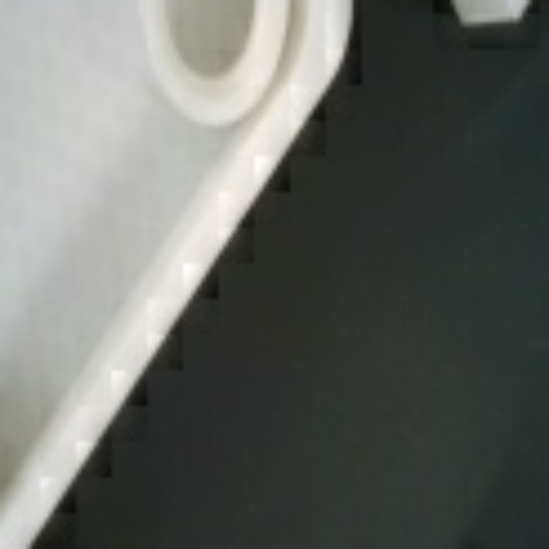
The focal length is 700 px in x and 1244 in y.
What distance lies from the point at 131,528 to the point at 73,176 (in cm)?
5.7

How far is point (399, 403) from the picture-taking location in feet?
0.662

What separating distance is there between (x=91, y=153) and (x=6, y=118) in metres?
0.022

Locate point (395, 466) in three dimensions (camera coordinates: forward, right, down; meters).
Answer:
(0.203, 0.034, 0.031)

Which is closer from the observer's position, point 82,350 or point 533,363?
point 82,350

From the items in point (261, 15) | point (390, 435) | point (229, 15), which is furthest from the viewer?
point (390, 435)

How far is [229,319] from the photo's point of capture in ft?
0.628

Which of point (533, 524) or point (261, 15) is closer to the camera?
point (261, 15)

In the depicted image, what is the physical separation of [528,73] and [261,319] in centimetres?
8.2

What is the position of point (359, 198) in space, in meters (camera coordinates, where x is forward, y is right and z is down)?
(0.194, 0.023, -0.012)

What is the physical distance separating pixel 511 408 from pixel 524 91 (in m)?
0.050

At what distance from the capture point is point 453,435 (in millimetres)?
205

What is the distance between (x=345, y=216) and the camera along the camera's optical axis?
194 mm

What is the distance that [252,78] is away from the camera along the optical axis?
0.159m

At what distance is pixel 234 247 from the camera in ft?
0.623

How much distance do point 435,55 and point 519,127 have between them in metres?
0.027

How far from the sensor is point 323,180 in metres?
0.192

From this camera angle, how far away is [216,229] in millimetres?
159

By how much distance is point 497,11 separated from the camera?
0.555ft

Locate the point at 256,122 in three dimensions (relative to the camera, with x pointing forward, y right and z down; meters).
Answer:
(0.159, -0.004, -0.019)

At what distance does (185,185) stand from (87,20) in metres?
0.034

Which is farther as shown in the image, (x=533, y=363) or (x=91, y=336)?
(x=533, y=363)

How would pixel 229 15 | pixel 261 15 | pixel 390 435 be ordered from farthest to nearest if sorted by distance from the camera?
pixel 390 435 > pixel 229 15 > pixel 261 15
